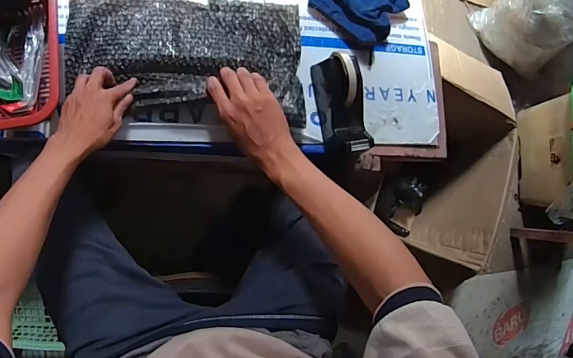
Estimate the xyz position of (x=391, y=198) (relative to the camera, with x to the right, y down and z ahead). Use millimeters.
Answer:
(315, 62, 1173)

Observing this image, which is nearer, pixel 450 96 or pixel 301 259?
pixel 301 259

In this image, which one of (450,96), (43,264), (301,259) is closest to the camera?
(43,264)

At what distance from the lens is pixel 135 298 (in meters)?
0.501

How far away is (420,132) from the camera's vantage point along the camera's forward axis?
727 mm

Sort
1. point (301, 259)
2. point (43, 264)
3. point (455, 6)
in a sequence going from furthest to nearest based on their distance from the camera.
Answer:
point (455, 6), point (301, 259), point (43, 264)

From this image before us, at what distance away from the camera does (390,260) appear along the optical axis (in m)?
0.393

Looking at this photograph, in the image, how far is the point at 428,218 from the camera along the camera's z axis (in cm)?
122.3

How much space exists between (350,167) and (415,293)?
1.263 ft

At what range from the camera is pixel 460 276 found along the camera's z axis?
959 mm

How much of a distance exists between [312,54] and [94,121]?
15.00 inches

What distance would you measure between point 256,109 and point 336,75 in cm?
15.5

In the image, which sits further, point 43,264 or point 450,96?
point 450,96

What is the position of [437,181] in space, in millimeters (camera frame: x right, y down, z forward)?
(455, 17, 1150)

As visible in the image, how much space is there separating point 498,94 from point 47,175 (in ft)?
3.362

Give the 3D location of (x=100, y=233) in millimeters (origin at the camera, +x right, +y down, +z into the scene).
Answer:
(-270, 85, 550)

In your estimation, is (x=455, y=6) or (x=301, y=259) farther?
(x=455, y=6)

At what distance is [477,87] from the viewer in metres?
0.904

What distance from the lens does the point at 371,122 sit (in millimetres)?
704

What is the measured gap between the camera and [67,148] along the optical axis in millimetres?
438

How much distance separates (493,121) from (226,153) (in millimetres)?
721

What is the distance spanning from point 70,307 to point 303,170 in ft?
1.196

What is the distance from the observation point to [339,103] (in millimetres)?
623
